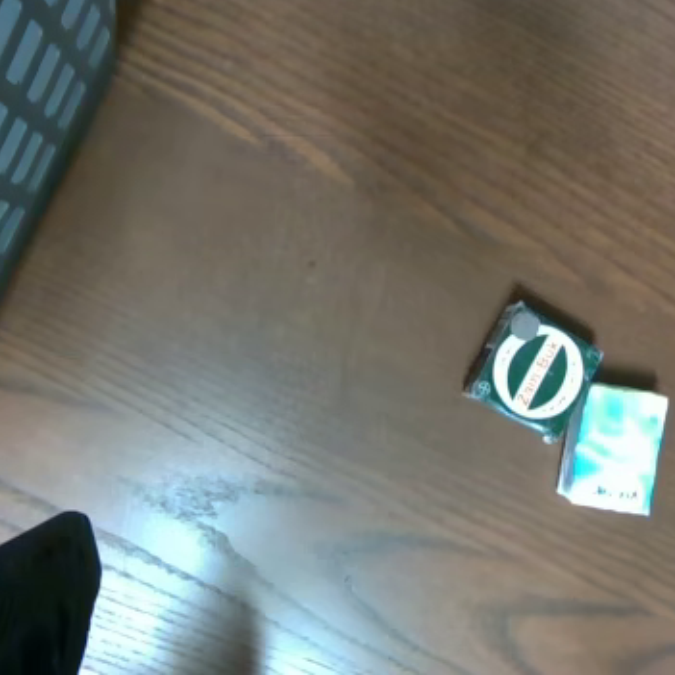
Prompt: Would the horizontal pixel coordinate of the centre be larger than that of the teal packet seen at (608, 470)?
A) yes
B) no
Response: B)

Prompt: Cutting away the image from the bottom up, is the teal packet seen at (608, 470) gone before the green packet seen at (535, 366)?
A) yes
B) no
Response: A)

